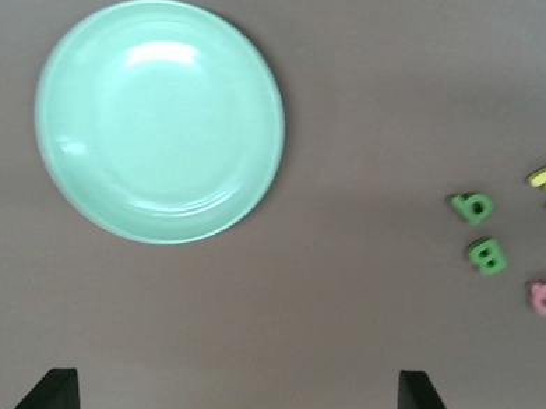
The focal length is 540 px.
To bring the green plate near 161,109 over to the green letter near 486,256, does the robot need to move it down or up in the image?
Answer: down
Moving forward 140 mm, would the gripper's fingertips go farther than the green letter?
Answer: no
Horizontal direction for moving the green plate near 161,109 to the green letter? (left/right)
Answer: right
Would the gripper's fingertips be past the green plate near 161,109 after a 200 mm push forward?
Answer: no
